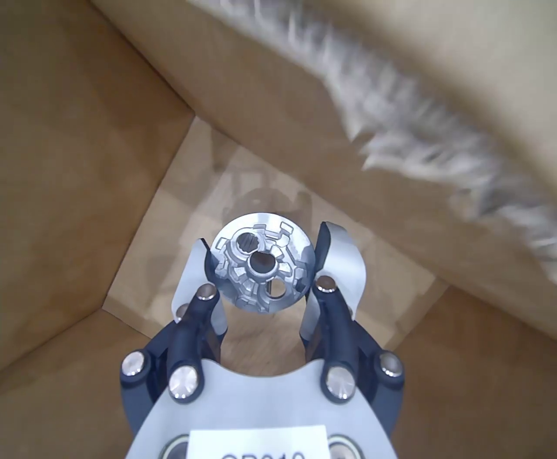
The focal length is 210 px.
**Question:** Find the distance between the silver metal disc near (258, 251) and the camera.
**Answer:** 11.3 centimeters

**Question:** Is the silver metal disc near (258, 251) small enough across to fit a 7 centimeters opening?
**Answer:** yep

